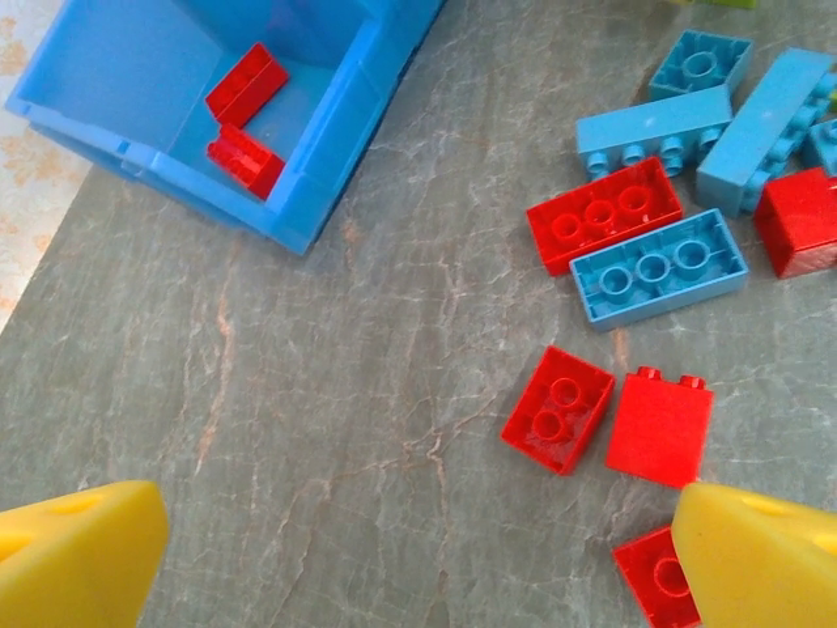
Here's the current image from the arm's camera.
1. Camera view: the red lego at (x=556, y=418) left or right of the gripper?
Right, I think.
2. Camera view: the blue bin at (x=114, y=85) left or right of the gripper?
Left, I think.
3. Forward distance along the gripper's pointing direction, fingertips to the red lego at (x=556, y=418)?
115 millimeters ahead.
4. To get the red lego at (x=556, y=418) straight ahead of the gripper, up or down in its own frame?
Move the gripper down.
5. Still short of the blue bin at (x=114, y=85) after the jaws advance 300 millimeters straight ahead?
yes
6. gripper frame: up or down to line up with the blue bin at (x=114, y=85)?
It's up.
